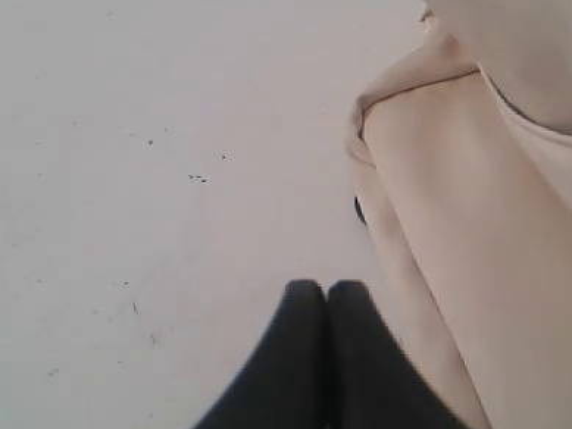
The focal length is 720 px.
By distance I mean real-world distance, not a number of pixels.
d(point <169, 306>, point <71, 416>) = 0.05 meters
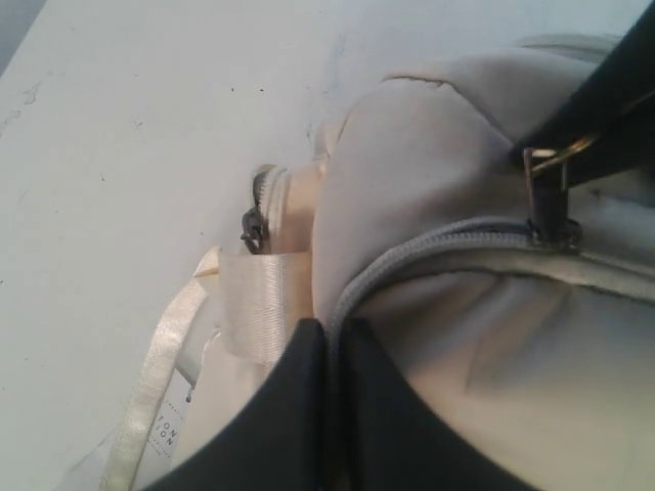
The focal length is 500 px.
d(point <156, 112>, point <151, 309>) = 0.15 meters
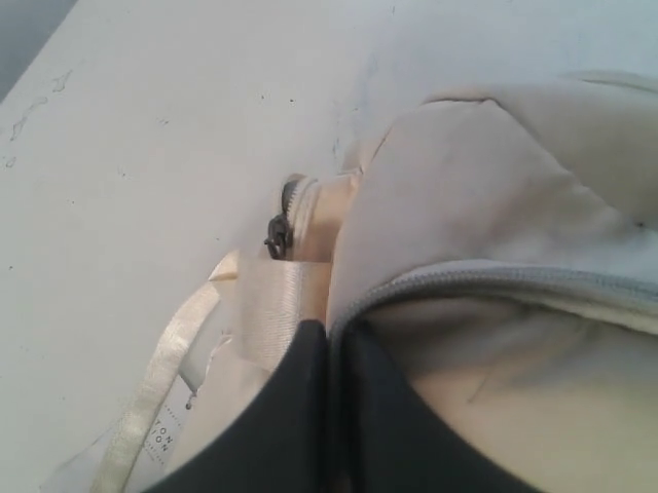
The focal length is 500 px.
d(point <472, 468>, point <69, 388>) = 0.33 meters
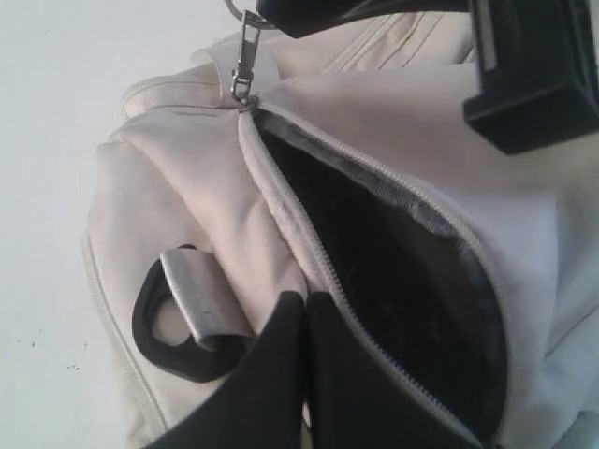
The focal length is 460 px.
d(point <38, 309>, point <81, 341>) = 0.04 meters
